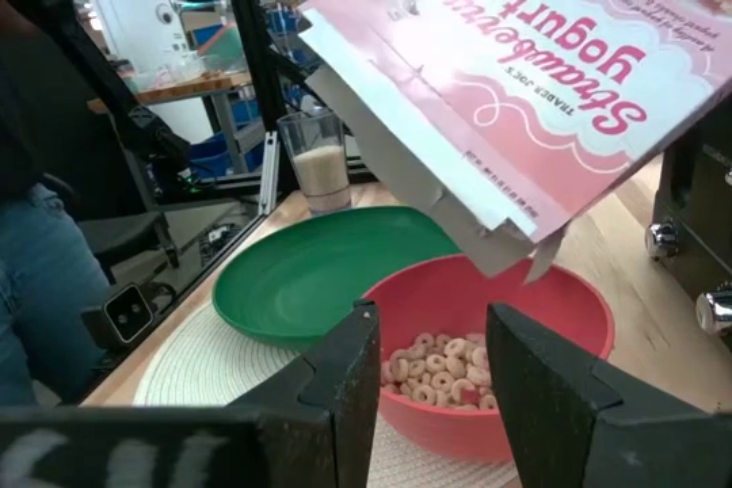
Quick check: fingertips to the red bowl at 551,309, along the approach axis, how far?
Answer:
The gripper's remaining advance to be level with the red bowl at 551,309 is 16.4 cm.
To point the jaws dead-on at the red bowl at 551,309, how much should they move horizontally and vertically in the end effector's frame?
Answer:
Aligning the claw with the red bowl at 551,309 in the gripper's frame takes 9.7 cm to the right and 8.6 cm down.
